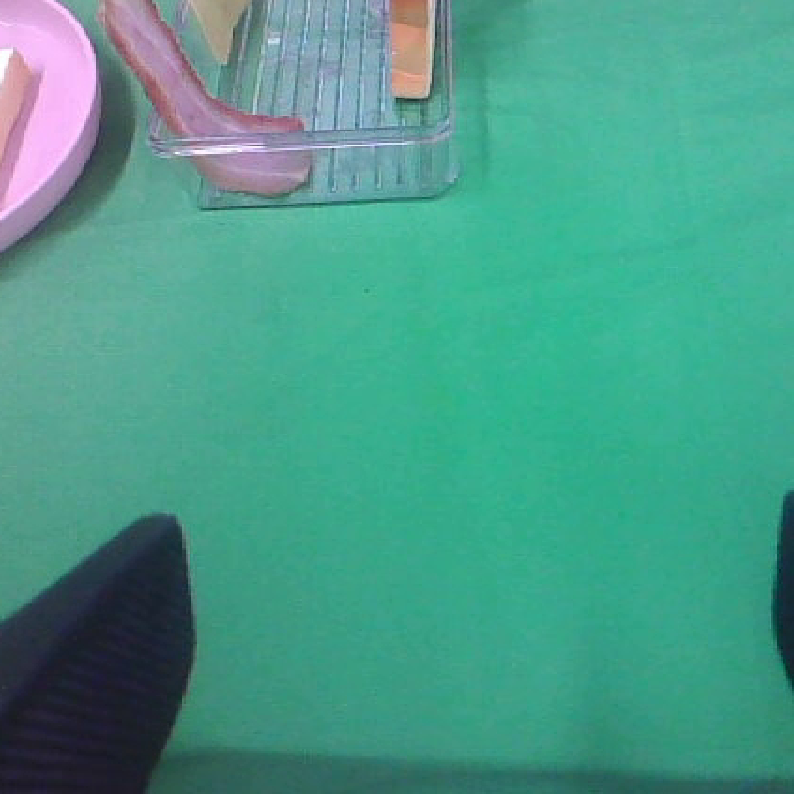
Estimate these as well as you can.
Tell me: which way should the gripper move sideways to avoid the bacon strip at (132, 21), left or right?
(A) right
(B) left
A
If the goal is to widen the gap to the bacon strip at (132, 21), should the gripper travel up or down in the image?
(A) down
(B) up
A
